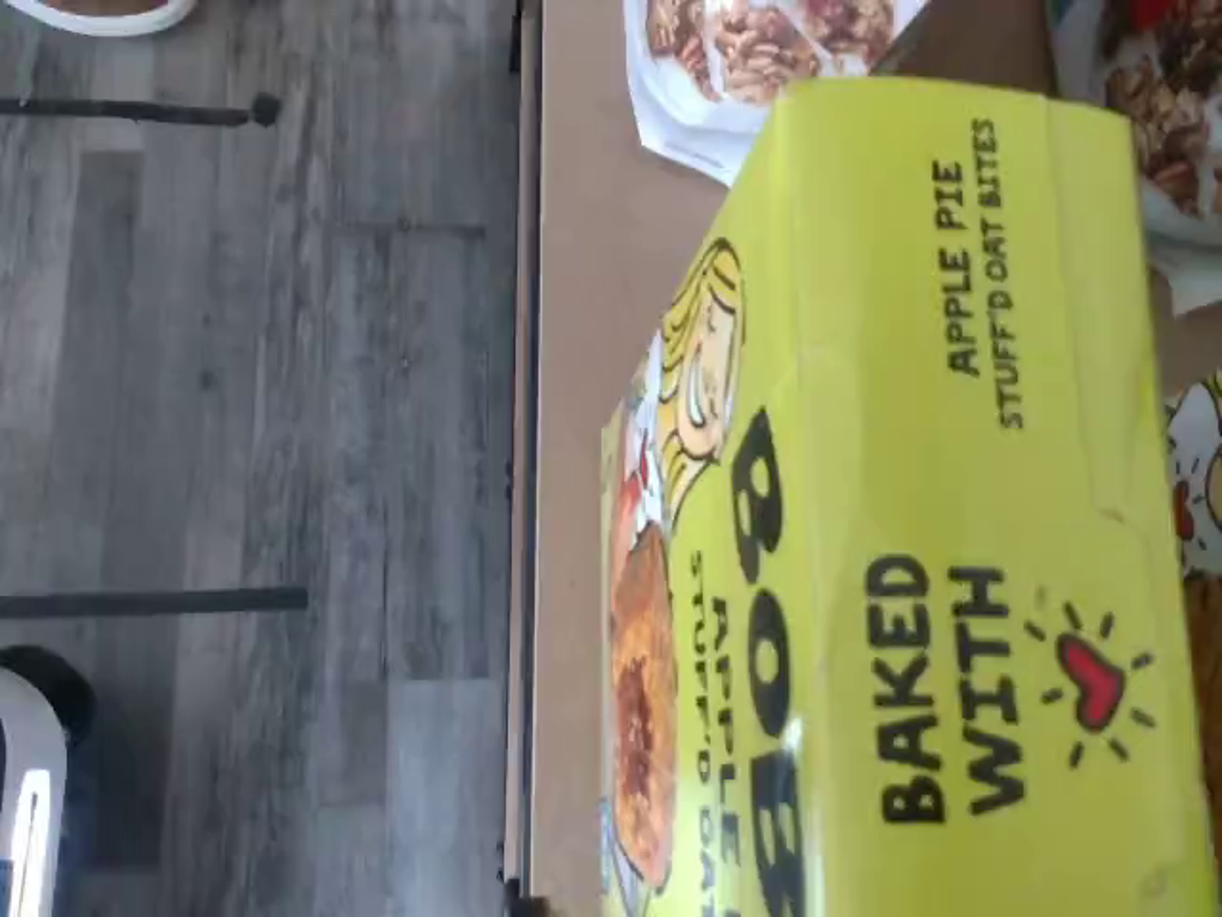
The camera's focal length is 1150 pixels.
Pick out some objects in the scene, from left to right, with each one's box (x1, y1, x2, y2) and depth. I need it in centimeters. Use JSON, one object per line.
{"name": "yellow snack box", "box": [601, 78, 1216, 917], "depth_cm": 13.0}
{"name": "white nut bag", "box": [624, 0, 926, 185], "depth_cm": 27.9}

